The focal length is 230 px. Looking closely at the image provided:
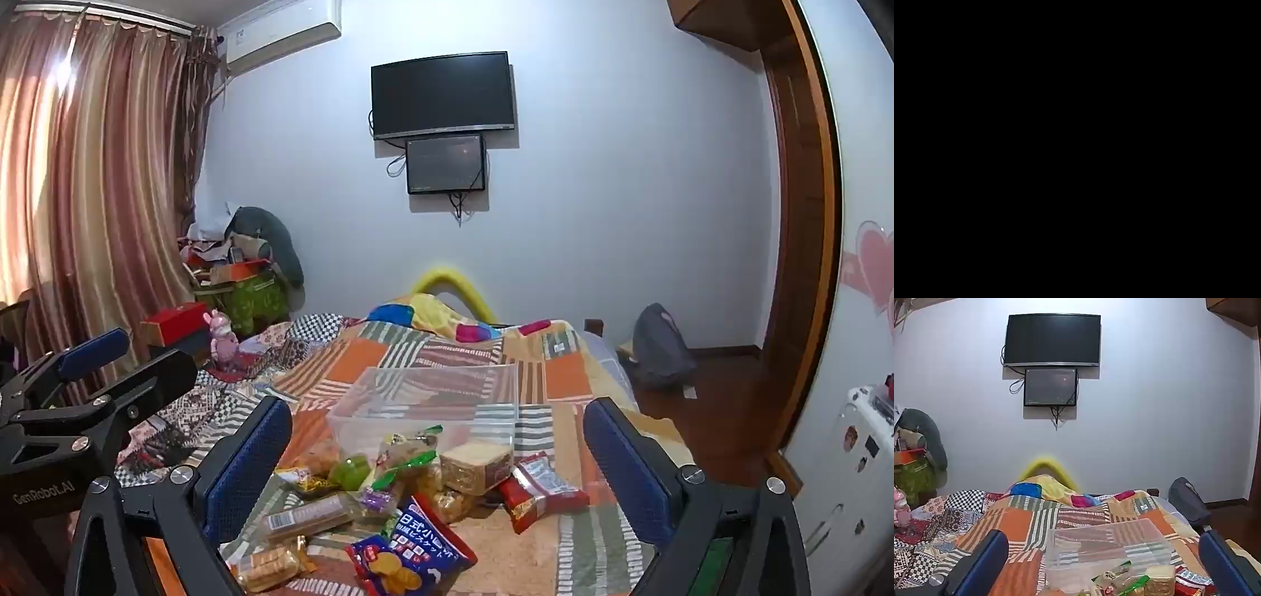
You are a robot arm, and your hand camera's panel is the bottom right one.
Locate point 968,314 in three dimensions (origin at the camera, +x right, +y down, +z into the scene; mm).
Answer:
(-964, -1138, 1566)

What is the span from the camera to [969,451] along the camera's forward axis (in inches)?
68.07

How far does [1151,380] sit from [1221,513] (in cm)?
143.9

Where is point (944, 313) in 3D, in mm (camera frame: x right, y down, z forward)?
(-1230, -1209, 1539)

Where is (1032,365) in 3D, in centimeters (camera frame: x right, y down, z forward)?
(-34.4, -60.8, 161.1)

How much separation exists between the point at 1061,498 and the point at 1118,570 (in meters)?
0.689

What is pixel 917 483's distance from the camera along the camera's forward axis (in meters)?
1.384

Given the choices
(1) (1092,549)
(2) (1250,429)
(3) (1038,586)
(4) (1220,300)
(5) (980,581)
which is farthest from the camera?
(2) (1250,429)

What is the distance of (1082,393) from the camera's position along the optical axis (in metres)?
1.739

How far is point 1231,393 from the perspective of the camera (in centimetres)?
181.7

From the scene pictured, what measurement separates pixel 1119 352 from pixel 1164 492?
127.1cm

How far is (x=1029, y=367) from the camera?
1627 millimetres

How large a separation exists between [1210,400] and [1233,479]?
87.1cm

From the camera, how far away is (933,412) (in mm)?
1653

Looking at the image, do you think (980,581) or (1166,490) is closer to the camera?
(980,581)

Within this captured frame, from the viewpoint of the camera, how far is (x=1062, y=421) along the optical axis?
69.28 inches

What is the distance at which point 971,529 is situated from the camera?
0.720 meters

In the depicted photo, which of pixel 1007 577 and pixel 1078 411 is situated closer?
pixel 1007 577

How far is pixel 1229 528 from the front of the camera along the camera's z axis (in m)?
1.569

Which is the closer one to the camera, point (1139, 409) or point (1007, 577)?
point (1007, 577)

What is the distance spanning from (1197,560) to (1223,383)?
196.4 centimetres

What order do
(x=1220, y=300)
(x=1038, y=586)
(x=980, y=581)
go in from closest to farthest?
(x=980, y=581) < (x=1038, y=586) < (x=1220, y=300)

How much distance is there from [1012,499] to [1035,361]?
43.40 inches
